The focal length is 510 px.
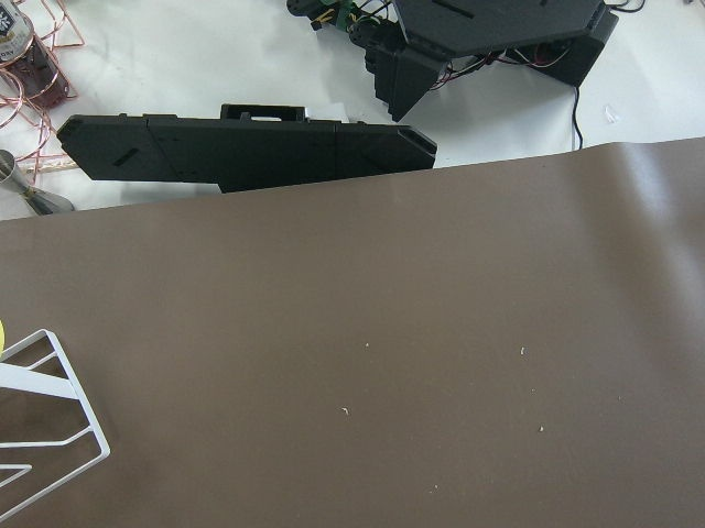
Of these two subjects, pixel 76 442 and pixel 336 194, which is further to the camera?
pixel 336 194

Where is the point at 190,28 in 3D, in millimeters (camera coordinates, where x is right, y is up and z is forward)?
(-234, 344, 735)

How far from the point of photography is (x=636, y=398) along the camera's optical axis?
1.562ft

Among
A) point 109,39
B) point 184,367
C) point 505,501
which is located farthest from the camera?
point 109,39

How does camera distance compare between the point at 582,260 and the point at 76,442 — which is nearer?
the point at 76,442

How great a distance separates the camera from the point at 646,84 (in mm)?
730

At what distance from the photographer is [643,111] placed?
0.714 meters

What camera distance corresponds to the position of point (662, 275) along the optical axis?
0.517m

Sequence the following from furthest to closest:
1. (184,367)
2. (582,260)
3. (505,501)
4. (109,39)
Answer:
(109,39), (582,260), (184,367), (505,501)

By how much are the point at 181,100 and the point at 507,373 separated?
54.2cm

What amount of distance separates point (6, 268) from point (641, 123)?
79.5 cm

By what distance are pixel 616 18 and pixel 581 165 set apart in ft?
0.693

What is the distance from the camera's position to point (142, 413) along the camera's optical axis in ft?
1.517

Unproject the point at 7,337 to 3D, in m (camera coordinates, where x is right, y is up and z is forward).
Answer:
(-0.327, -0.066, 0.482)

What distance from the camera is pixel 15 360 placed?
47.3cm

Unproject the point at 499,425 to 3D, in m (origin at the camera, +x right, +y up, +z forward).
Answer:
(0.133, -0.144, 0.466)

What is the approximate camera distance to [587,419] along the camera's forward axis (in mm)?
469

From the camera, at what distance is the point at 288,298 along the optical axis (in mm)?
500

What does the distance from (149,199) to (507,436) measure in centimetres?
49.6

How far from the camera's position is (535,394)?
1.559 ft

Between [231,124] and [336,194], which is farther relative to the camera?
[336,194]

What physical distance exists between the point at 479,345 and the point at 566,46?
429 mm

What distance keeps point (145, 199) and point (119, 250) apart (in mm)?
151
